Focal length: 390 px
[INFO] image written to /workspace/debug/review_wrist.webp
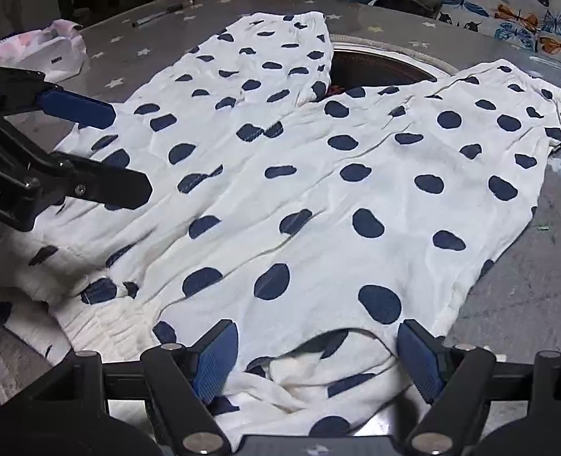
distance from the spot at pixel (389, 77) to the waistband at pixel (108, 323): 13.4 in.
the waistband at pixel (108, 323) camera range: 6.5 in.
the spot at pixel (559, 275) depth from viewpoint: 7.1 in.
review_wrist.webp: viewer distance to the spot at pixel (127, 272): 7.4 in.
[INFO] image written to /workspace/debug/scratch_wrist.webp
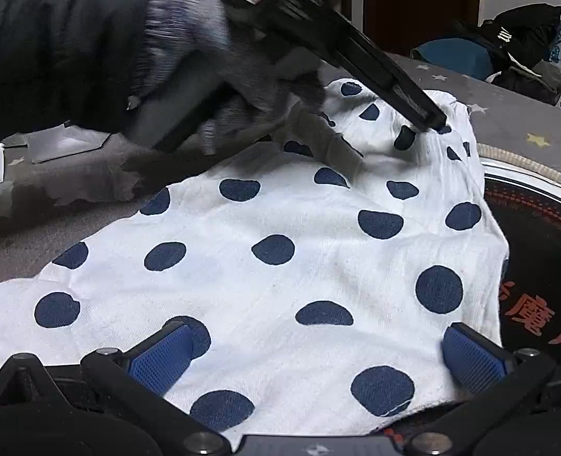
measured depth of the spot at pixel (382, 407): 4.7 in.
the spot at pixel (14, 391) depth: 2.6 in.
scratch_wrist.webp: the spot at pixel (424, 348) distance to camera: 5.4 in.
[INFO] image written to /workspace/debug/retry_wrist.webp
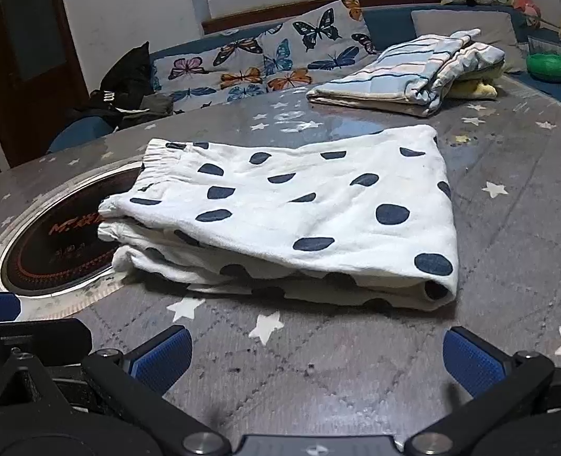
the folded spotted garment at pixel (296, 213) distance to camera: 8.9 in.
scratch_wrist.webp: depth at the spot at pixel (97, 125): 8.6 in.
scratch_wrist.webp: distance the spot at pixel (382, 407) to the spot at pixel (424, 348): 1.3 in.
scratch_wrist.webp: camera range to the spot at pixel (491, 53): 47.0 in.
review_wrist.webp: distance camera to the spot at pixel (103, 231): 8.3 in.
